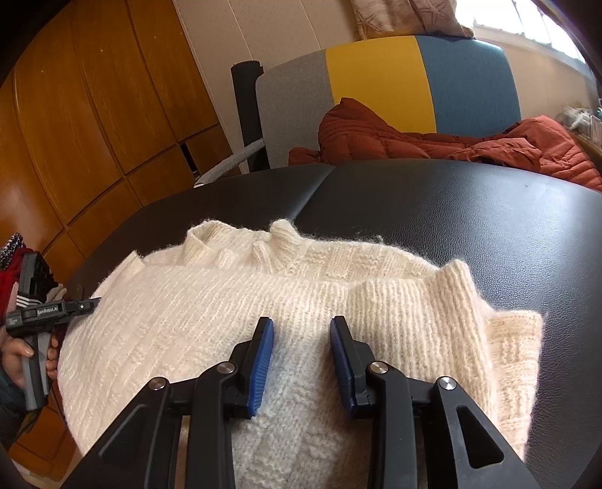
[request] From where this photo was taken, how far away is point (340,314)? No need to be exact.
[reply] 13 centimetres.
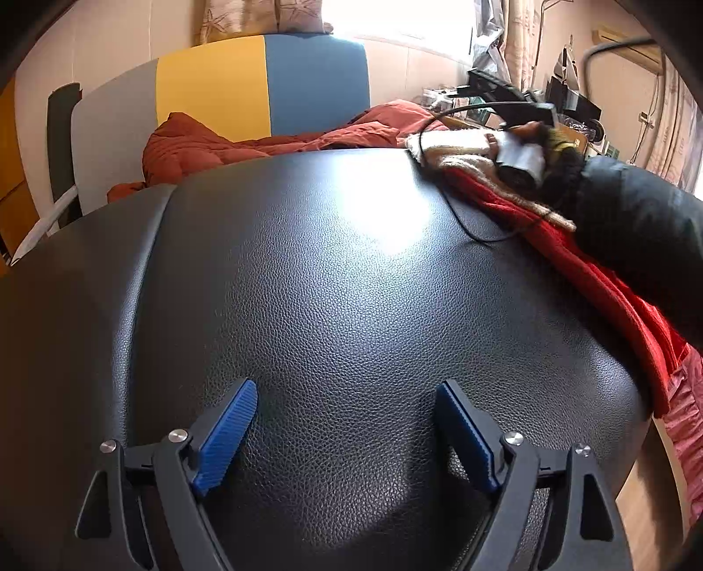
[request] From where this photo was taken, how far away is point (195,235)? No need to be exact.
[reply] 22 centimetres.
